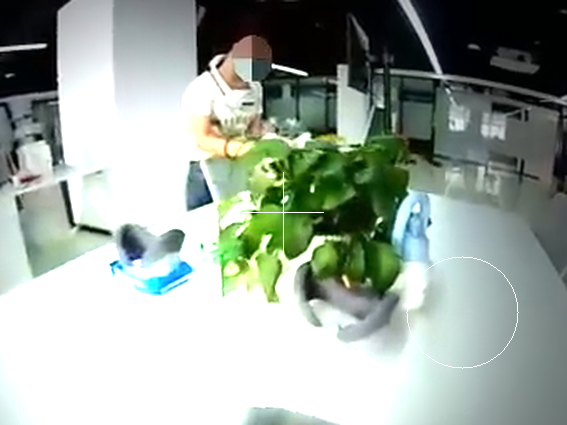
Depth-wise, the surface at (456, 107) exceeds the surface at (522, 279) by 16 ft.
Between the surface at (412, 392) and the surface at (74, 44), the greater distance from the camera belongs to the surface at (74, 44).
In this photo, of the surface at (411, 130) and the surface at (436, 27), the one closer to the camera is the surface at (436, 27).
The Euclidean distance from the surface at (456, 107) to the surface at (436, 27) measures 5 ft.
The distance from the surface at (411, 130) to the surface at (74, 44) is 18 ft.
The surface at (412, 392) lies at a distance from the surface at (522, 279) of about 2 ft.
